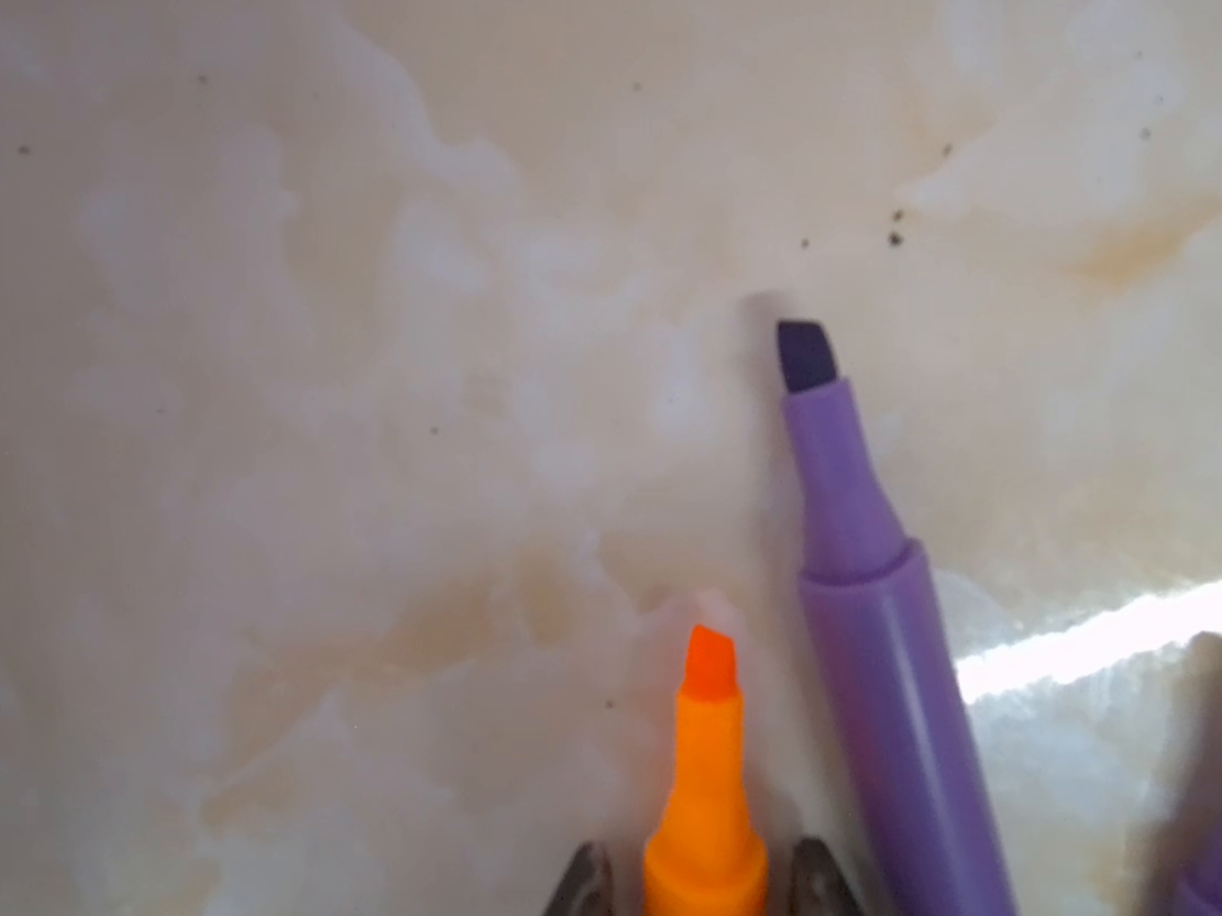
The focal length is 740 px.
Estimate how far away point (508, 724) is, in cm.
9.0
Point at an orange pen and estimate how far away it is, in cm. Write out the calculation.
Position in the image: (703, 831)
Edges: (643, 873), (767, 873)
Apparent size = 767 − 643 = 124 px
Real size ≈ 1.4 cm
Depth = focal length × real size / apparent size = 740 × 1.4 / 124 = 8.4 cm
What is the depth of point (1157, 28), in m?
0.076
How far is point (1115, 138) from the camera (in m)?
0.078
